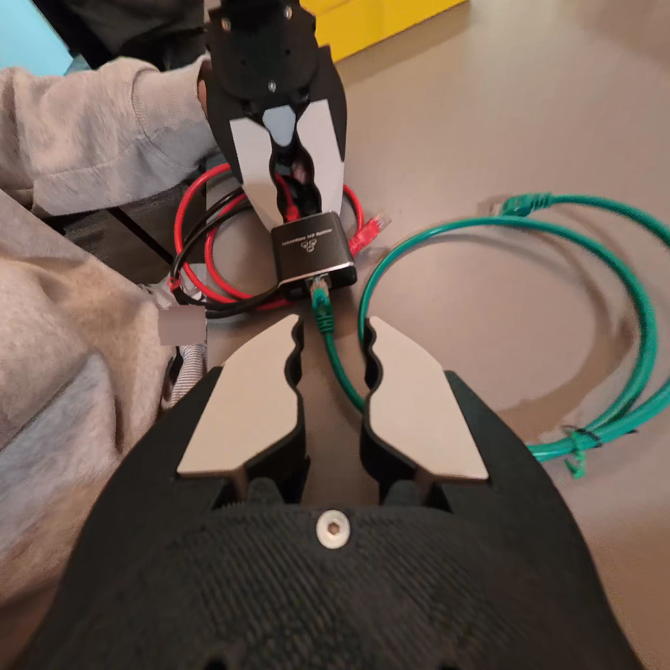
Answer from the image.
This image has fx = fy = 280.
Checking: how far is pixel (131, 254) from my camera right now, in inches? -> 58.8 in
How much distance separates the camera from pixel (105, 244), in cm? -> 158.2 cm
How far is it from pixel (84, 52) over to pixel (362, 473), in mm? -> 1265 mm
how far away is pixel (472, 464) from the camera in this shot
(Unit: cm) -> 6.6 cm
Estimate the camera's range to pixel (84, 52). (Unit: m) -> 0.773 m
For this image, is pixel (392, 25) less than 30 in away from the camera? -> yes
